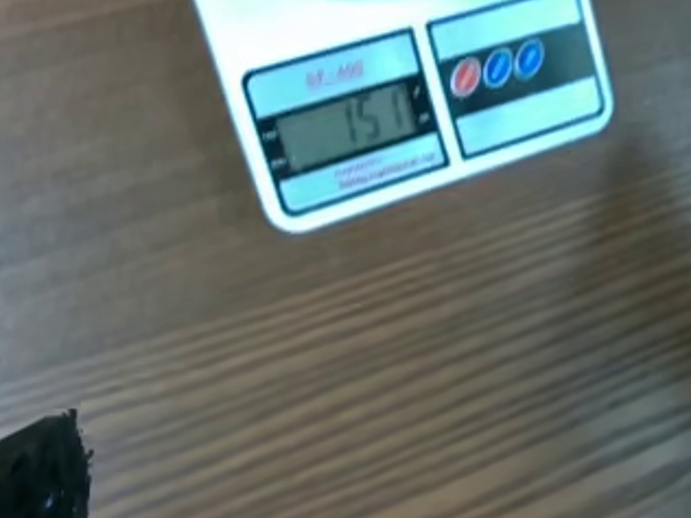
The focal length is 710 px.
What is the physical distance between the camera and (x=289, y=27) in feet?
0.85

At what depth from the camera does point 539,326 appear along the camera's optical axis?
0.990 feet

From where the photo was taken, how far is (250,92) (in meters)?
0.26

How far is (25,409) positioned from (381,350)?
0.13 metres

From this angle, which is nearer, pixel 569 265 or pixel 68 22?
pixel 68 22

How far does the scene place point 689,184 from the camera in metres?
0.31

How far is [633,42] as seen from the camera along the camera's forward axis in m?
0.30

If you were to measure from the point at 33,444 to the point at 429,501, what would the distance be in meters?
0.23

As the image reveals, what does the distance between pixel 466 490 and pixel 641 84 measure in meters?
0.20

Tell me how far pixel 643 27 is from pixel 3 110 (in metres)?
0.27

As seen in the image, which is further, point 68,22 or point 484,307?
point 484,307

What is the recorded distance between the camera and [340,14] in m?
0.26

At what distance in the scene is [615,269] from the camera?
0.31 m

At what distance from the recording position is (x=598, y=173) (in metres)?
0.30

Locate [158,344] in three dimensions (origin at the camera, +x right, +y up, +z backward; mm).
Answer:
(-69, -32, -280)

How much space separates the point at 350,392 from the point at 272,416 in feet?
0.10

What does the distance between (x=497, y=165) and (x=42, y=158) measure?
172mm

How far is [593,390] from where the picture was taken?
0.31 m

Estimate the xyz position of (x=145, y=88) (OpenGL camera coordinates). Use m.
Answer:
(-0.075, 0.065, -0.275)

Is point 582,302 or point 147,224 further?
point 582,302

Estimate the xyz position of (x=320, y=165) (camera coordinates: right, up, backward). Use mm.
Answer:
(-9, 36, -269)
